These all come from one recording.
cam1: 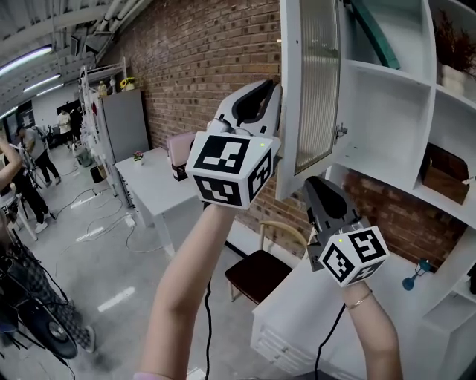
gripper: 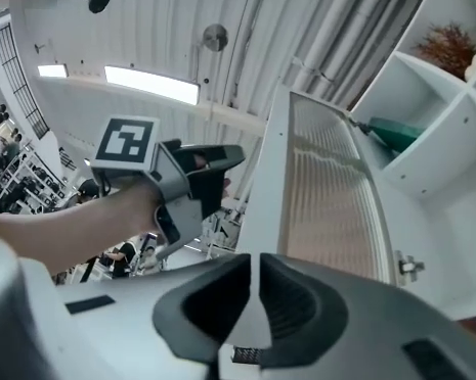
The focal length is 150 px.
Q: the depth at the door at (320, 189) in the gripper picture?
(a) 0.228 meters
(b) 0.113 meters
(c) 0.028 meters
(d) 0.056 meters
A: (a) 0.228 meters
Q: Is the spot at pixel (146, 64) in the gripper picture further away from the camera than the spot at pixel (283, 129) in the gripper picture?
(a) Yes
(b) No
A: (a) Yes
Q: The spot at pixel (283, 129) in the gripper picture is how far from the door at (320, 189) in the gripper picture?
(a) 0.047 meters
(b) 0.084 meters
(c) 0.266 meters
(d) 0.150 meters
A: (d) 0.150 meters
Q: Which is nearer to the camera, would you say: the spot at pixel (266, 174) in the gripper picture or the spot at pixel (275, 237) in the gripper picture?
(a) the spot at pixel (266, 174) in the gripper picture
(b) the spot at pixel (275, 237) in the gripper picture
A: (b) the spot at pixel (275, 237) in the gripper picture
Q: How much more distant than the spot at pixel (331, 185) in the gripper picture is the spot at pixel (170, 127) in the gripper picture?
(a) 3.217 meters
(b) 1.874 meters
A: (b) 1.874 meters
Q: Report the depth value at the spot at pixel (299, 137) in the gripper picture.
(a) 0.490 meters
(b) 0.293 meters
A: (b) 0.293 meters
